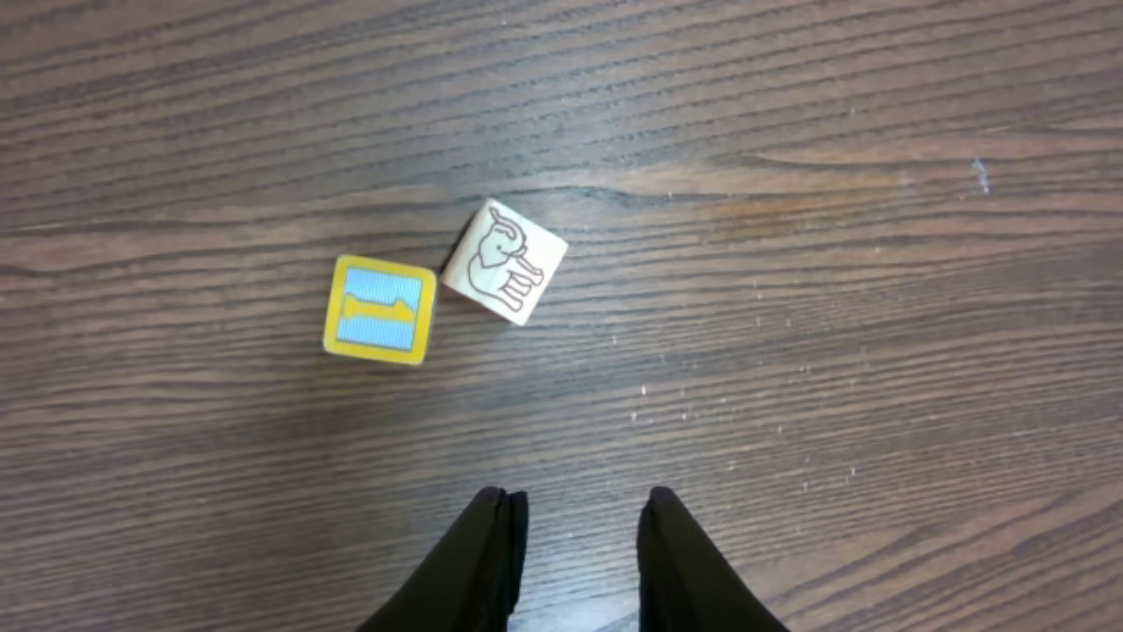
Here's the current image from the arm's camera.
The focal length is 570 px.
The breadth of the pale wooden cube near (x=509, y=253) is about 29 millimetres.
Seen from the camera, the pale wooden cube near (x=509, y=253) lies at a depth of 177 millimetres.
